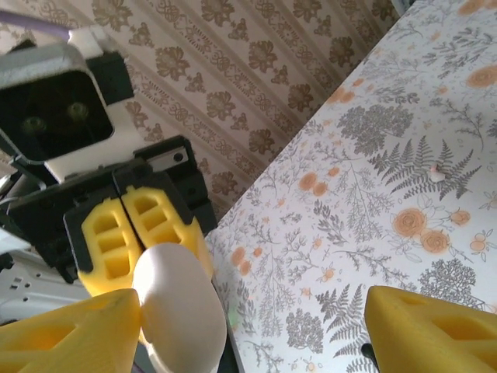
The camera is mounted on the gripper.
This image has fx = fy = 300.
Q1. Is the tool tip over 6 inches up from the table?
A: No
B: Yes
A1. B: Yes

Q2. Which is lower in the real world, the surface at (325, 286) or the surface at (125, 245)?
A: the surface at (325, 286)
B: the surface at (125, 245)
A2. A: the surface at (325, 286)

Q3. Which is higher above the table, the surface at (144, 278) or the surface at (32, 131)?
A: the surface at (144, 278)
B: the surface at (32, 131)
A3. B: the surface at (32, 131)

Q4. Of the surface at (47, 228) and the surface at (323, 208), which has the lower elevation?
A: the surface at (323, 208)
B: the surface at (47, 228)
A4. A: the surface at (323, 208)

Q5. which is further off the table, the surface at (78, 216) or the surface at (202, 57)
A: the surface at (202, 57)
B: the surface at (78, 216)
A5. B: the surface at (78, 216)

